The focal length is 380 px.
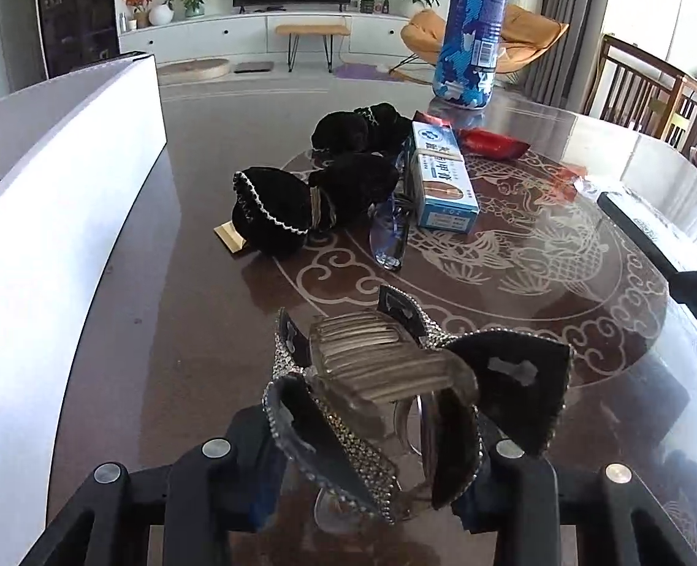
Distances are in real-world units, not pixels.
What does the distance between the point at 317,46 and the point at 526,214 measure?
2.58 meters

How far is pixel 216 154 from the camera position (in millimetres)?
331

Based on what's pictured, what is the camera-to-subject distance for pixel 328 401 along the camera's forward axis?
0.295ft

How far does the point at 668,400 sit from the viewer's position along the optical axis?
0.550 feet

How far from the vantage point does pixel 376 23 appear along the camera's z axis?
2221mm

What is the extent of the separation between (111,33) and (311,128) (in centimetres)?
304.6

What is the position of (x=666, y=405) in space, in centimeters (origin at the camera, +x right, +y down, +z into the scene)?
(20.0, 7.8, 16.5)

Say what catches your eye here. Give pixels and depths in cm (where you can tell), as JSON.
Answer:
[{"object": "rhinestone bow hair clip", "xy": [387, 371], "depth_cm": 9.5}, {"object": "blue-white carton", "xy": [442, 175], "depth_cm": 27.6}, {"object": "blue patterned bottle", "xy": [476, 10], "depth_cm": 36.6}, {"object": "case", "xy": [636, 235]}, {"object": "red packet", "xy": [491, 141], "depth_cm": 34.5}, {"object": "brown table", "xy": [154, 316], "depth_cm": 19.7}]

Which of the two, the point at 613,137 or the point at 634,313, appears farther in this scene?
the point at 613,137

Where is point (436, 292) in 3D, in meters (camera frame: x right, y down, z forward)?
(0.053, 0.006, 0.224)

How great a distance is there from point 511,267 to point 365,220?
110 mm

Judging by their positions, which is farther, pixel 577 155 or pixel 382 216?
pixel 577 155

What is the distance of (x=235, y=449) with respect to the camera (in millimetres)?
77

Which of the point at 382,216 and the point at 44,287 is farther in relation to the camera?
the point at 382,216

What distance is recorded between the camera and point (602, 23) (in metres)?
1.62

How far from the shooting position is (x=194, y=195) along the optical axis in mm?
282

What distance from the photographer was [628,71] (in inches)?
62.75

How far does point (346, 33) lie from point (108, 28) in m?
1.91
